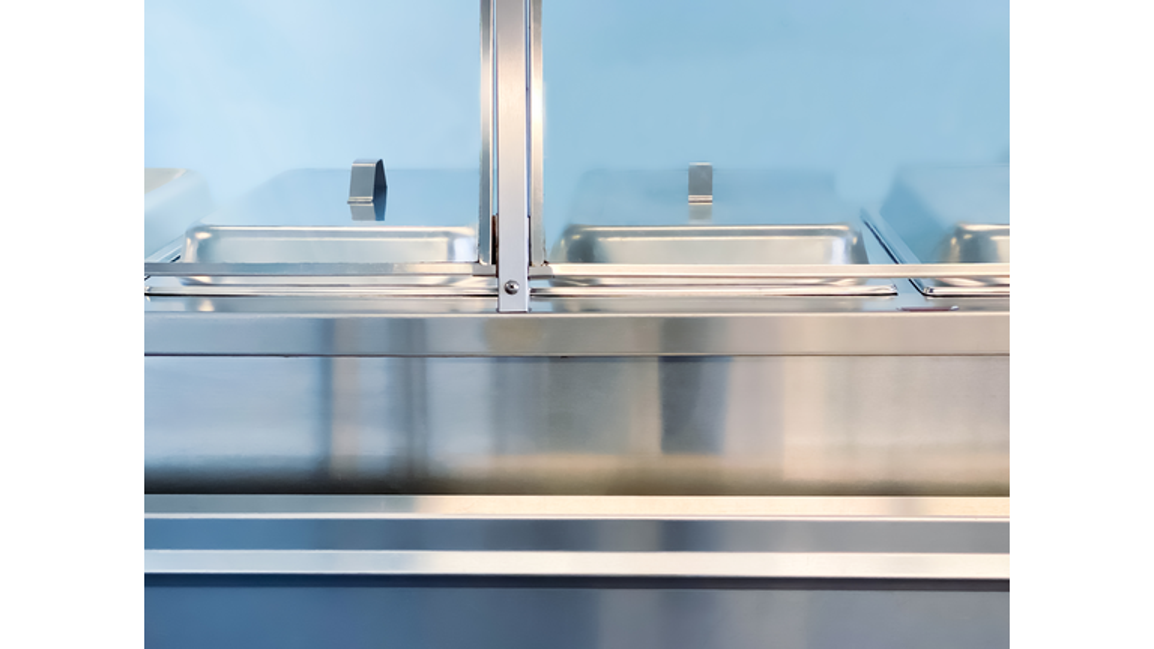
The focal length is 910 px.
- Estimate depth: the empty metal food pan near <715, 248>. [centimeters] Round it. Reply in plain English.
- Somewhere near 87 centimeters.
